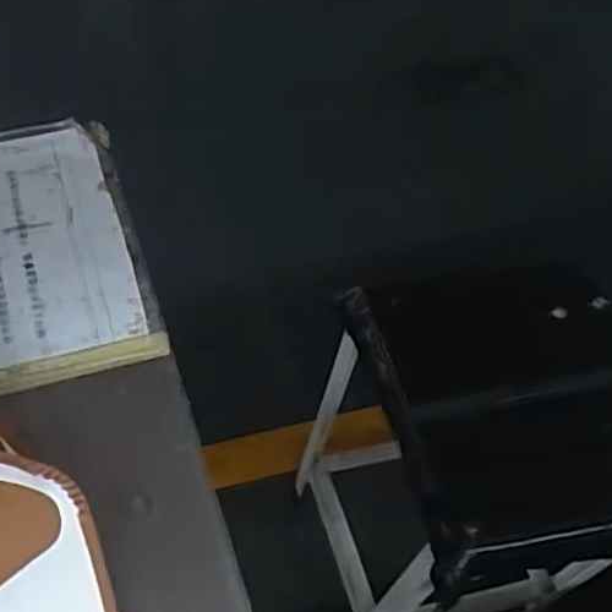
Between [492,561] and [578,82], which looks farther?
[578,82]

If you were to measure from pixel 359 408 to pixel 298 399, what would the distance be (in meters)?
0.298

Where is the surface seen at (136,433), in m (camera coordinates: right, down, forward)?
(-0.102, 0.077, 0.447)

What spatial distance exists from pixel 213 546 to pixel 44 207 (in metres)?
0.278

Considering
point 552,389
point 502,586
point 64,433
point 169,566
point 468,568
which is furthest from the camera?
point 502,586

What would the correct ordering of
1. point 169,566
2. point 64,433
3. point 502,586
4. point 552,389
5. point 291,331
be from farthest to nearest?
1. point 291,331
2. point 502,586
3. point 552,389
4. point 64,433
5. point 169,566

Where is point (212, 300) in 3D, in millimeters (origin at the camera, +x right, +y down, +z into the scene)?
(-197, -9, 1576)

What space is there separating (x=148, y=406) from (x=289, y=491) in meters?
0.982

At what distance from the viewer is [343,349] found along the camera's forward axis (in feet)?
3.279

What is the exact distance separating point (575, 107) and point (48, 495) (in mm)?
1295

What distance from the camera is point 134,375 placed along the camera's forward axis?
0.474 metres

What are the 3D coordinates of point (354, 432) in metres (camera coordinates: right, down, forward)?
(0.092, 0.252, 1.506)

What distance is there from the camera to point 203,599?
1.299 ft

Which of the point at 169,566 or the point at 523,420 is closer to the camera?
the point at 169,566

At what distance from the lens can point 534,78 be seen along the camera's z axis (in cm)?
142.7

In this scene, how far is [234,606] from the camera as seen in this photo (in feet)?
1.300

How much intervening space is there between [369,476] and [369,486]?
0.016 m

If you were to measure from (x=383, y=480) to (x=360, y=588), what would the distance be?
0.184 metres

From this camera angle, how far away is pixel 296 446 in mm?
1432

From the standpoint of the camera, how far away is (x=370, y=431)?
150.2 cm

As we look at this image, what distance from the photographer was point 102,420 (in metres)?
0.452

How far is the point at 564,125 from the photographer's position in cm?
142.5

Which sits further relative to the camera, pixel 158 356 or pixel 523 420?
pixel 523 420
